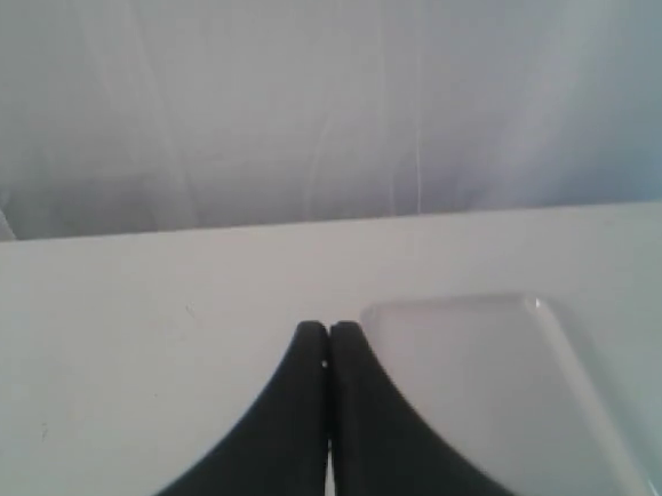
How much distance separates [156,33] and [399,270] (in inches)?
14.27

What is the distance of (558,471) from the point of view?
437 millimetres

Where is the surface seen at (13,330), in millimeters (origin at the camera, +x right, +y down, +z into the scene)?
(-318, 82, 569)

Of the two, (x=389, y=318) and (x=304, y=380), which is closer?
(x=304, y=380)

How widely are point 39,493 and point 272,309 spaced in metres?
0.250

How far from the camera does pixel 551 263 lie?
0.633 m

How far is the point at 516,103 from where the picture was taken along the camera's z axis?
643mm

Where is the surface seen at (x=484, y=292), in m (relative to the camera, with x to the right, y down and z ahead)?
(0.160, 0.046, 0.597)

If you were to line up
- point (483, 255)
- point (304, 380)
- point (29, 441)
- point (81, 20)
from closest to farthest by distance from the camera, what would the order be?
point (304, 380) < point (29, 441) < point (81, 20) < point (483, 255)

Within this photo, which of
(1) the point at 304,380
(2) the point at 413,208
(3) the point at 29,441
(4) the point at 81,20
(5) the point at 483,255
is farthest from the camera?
(2) the point at 413,208

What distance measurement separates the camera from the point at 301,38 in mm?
580

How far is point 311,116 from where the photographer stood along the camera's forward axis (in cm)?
64.2

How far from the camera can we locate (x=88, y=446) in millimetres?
462

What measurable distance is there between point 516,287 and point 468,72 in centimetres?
23.9

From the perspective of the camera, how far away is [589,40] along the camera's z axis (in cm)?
59.6

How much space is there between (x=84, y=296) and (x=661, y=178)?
2.324ft

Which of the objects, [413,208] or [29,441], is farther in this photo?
[413,208]

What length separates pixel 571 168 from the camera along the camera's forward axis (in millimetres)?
709

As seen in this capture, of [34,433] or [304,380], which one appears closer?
[304,380]

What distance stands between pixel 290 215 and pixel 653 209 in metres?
0.455

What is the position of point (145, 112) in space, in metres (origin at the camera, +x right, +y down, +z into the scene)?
(-0.212, -0.155, 0.634)

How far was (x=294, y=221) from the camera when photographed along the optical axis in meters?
0.747

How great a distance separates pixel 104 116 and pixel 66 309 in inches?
8.65
